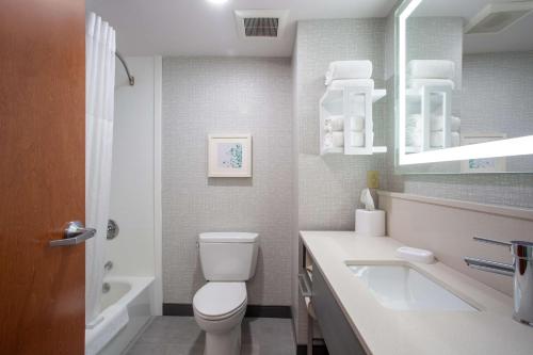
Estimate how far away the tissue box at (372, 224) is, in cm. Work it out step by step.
Edges: (354, 222), (385, 222)
Real size ≈ 17.8 cm
Apparent size = 385 - 354 = 31 px
Focal length ≈ 250 px
Distance from the camera = focal length * real size / apparent size = 250 * 17.8 / 31 = 143.5 cm
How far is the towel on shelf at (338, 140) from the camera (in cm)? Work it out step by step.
Edges: (337, 131), (337, 147)
Real size ≈ 9.1 cm
Apparent size = 147 - 131 = 16 px
Distance from the camera = focal length * real size / apparent size = 250 * 9.1 / 16 = 142.2 cm
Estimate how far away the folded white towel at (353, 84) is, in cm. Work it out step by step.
Edges: (327, 85), (374, 84)
Real size ≈ 25.5 cm
Apparent size = sqrt((374 - 327)^2 + (85 - 84)^2) = 47 px
Distance from the camera = focal length * real size / apparent size = 250 * 25.5 / 47 = 135.6 cm
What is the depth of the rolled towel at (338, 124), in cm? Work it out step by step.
Edges: (337, 115), (337, 131)
Real size ≈ 8.7 cm
Apparent size = 131 - 115 = 16 px
Distance from the camera = focal length * real size / apparent size = 250 * 8.7 / 16 = 135.9 cm
